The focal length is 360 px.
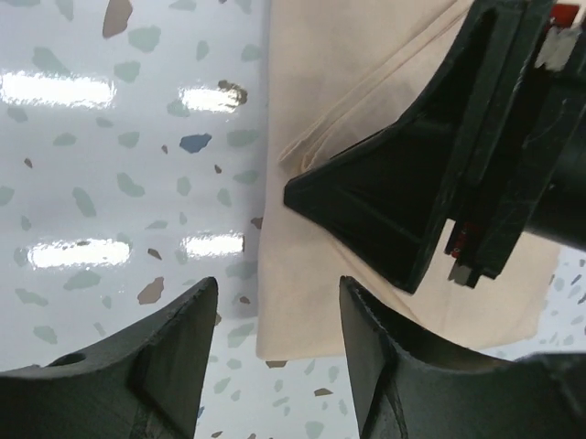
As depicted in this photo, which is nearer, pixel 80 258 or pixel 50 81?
pixel 50 81

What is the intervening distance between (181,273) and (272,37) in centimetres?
16.3

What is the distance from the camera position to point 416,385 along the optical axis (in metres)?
0.06

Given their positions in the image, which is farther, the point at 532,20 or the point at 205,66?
the point at 205,66

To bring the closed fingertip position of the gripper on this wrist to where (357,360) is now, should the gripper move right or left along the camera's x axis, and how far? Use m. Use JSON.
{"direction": "right", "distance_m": 0.026}

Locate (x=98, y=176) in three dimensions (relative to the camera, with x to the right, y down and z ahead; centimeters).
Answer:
(-11.8, -2.7, 20.9)

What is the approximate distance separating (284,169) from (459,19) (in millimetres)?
167

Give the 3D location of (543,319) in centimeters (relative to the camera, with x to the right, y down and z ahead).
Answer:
(27.2, 10.8, 39.3)

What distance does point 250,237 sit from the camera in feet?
0.82

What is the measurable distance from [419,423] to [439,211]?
75 mm

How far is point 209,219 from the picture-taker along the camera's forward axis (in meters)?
0.24

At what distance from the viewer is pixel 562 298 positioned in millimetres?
396

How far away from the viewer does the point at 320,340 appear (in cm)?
24.0

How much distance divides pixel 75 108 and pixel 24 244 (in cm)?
8.4

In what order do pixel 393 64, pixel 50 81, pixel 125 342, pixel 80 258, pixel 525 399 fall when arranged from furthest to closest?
pixel 393 64
pixel 80 258
pixel 50 81
pixel 125 342
pixel 525 399

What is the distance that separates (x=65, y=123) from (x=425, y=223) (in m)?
0.20

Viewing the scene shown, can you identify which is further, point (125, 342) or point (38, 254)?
point (38, 254)

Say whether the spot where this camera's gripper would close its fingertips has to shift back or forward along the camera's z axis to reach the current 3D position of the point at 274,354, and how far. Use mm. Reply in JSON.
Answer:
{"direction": "forward", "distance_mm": 84}

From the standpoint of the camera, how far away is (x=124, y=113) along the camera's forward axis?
0.21 meters

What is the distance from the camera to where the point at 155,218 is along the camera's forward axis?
22.6 cm

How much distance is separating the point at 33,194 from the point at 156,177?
66mm

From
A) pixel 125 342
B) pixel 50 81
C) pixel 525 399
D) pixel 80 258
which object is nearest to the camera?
pixel 525 399

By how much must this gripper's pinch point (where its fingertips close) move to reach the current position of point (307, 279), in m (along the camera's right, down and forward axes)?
(0.014, 0.013, 0.086)

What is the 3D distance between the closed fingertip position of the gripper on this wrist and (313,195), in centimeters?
4.3

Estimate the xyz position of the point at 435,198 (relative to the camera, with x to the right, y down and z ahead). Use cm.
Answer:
(4.9, -0.9, 12.8)

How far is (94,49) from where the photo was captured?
193mm

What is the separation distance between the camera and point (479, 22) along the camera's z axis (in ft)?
0.30
